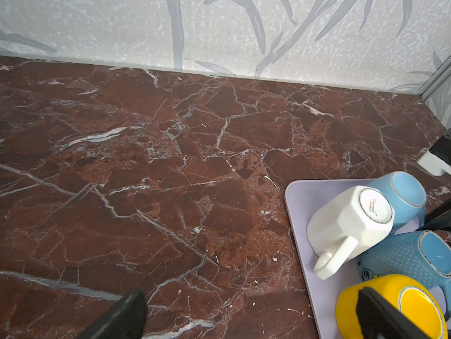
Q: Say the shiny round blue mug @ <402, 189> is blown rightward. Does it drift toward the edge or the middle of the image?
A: the edge
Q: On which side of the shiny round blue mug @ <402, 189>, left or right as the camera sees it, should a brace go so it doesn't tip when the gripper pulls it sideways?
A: left
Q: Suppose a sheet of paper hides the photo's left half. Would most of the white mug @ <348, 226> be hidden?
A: no
